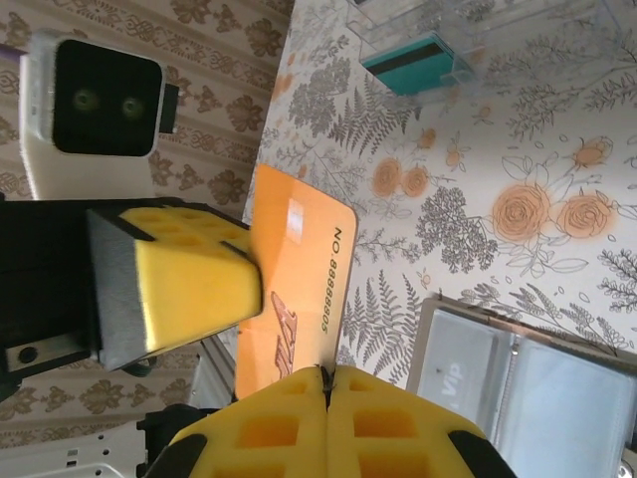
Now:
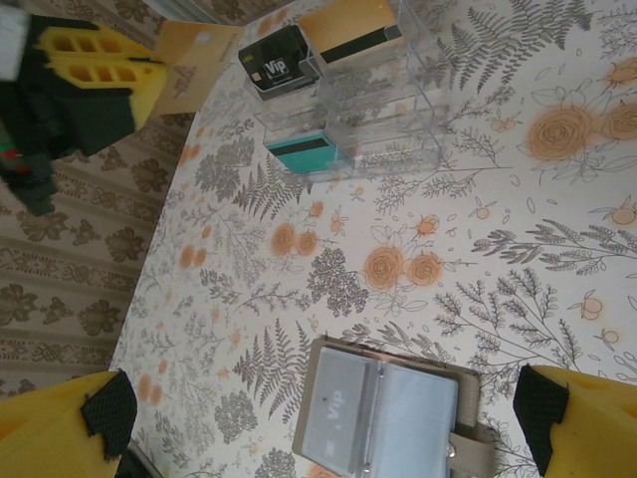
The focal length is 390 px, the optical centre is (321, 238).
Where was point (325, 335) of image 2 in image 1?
[439, 294]
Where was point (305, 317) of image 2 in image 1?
[413, 270]
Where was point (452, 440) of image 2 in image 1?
[626, 458]
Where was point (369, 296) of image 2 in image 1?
[499, 249]
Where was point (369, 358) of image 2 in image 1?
[498, 330]
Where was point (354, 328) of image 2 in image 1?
[477, 288]
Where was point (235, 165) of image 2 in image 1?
[329, 93]
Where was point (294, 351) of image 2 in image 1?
[400, 309]
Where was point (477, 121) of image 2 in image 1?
out of view
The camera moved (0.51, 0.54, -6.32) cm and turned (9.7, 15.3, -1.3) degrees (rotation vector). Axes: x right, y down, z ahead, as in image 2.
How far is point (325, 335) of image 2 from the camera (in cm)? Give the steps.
Same point in image 1: (439, 294)
Lens distortion: small
Corrected for the turn = (439, 294) rotated by (-9.7, -15.3, 1.3) degrees = (332, 362)
Shift in y = 362 - 335 = 27 px
Pixels from centre = 362 - 238 = 124 px
Depth = (focal length * move down - pixels from centre * move ahead) / shift = (390 * 0.54 - 124 * (-6.32)) / 27 = (210.6 - (-783.68)) / 27 = 994.28 / 27 = 36.8 cm
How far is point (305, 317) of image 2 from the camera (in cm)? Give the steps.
Same point in image 1: (413, 270)
Lens distortion: small
Corrected for the turn = (413, 270) rotated by (-9.7, -15.3, 1.3) degrees = (307, 338)
Shift in y = 338 - 317 = 21 px
Pixels from centre = 338 - 238 = 100 px
Depth = (focal length * move down - pixels from centre * move ahead) / shift = (390 * 0.54 - 100 * (-6.32)) / 21 = (210.6 - (-632)) / 21 = 842.6 / 21 = 40.1 cm
